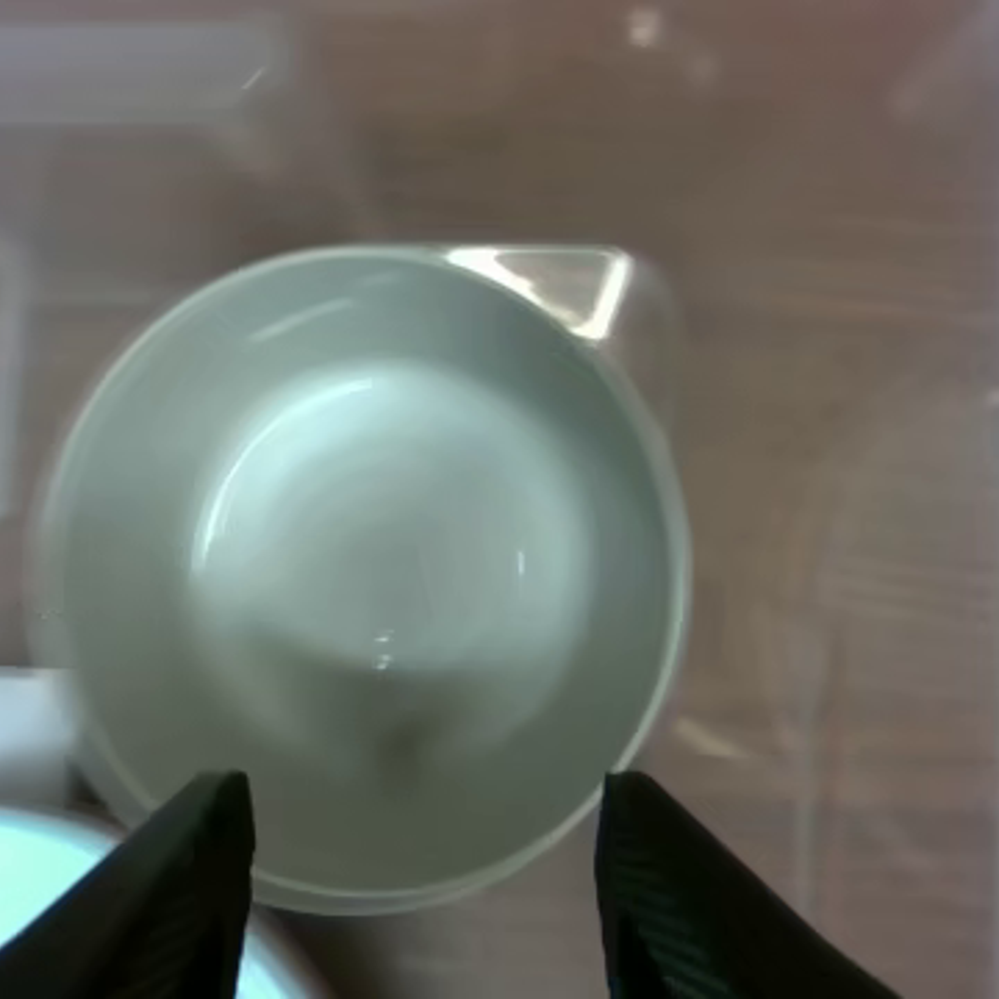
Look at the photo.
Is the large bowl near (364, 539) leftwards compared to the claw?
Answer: yes
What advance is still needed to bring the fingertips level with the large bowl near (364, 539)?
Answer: 0.128 metres
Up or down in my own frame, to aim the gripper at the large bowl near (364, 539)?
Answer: down
